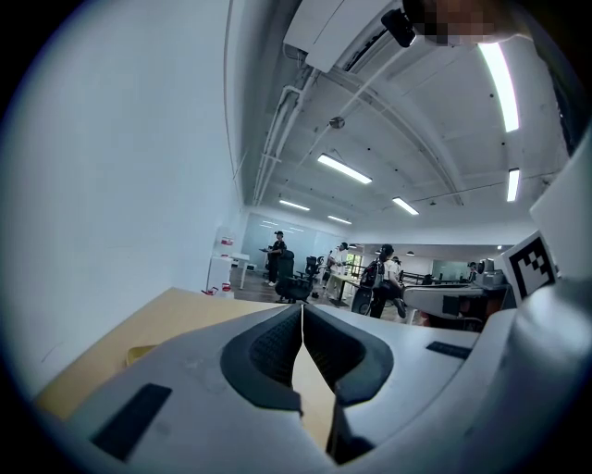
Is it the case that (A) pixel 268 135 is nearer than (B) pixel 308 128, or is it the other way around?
(A) pixel 268 135

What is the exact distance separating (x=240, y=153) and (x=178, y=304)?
2009mm

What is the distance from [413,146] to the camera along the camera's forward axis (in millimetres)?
1795

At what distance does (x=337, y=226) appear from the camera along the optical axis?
5105 millimetres

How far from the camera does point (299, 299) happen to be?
6.939 ft

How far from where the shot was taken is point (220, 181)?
136.8 centimetres

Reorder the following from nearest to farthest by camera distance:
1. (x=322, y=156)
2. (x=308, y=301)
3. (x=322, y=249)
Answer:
(x=322, y=156)
(x=308, y=301)
(x=322, y=249)

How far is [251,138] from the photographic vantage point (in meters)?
2.127

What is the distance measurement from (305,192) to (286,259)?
3.120 metres

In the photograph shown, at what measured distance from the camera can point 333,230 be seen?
508.0 cm

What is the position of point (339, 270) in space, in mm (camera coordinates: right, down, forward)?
(1116, 880, 3433)

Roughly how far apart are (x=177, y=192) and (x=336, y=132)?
107.20 inches

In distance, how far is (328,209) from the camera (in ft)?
16.559

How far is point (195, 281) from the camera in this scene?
124.3cm

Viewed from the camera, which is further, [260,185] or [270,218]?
[270,218]

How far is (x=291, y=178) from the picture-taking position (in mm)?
4413

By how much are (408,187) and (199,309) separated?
4610 mm

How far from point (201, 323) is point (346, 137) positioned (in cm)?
320.8

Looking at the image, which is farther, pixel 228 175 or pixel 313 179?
pixel 313 179

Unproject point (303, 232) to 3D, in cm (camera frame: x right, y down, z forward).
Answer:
(26.8, -13.4, 498.4)

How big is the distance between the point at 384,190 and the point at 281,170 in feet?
10.399

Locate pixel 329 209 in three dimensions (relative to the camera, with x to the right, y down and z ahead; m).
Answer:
(1.240, -1.001, 5.050)

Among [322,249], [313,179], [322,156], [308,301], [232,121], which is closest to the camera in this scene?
[232,121]
